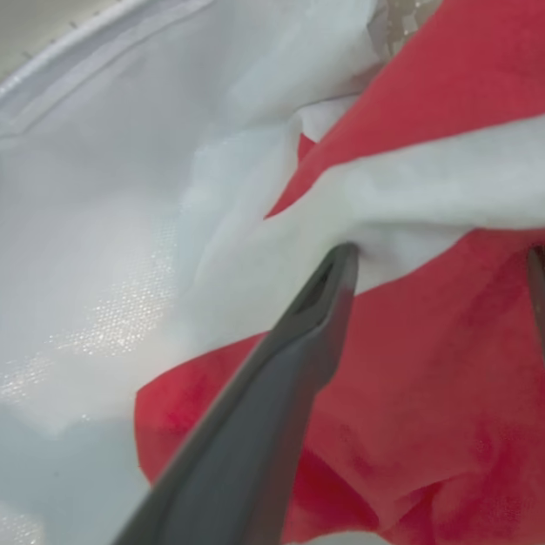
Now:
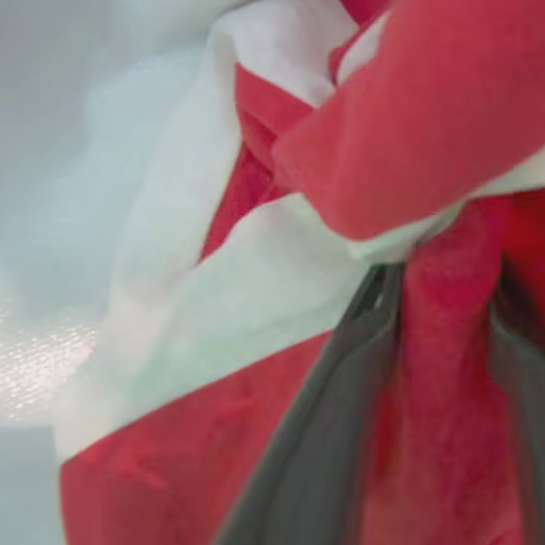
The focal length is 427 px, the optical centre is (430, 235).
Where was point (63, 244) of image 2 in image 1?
[152, 243]
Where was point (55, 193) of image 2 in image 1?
[154, 208]
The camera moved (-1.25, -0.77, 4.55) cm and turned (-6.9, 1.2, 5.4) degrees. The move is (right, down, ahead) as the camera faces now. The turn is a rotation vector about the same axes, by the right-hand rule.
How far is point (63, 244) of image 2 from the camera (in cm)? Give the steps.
Match in image 1: (152, 243)
Lens distortion: too large to triangulate
Depth by eye ≈ 9.9 cm
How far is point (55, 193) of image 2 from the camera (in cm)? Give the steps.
Match in image 1: (154, 208)
Lens distortion: too large to triangulate
Depth by eye ≈ 9.5 cm
